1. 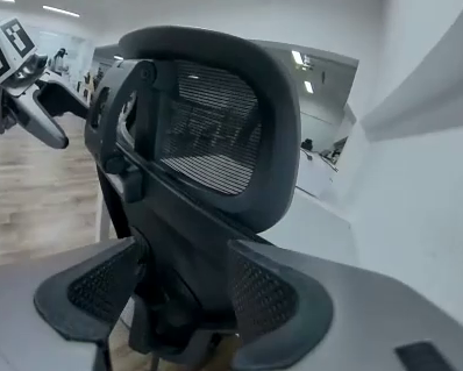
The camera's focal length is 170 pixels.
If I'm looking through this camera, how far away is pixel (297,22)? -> 1.70m
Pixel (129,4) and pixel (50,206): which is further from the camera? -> pixel (129,4)
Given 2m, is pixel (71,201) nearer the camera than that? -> yes
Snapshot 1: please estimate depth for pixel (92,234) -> 1.04m
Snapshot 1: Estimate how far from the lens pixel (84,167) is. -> 1.60m
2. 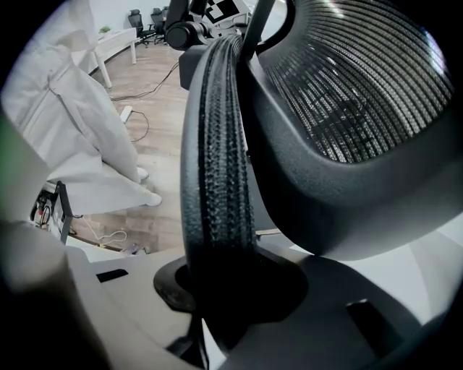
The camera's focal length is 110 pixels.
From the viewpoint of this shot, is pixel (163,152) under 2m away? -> yes
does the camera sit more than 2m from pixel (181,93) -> no
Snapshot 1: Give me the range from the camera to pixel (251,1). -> 1.78m
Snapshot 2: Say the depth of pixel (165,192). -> 0.85m
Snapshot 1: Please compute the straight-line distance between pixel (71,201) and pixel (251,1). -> 3.41m
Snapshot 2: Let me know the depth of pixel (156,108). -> 0.96m
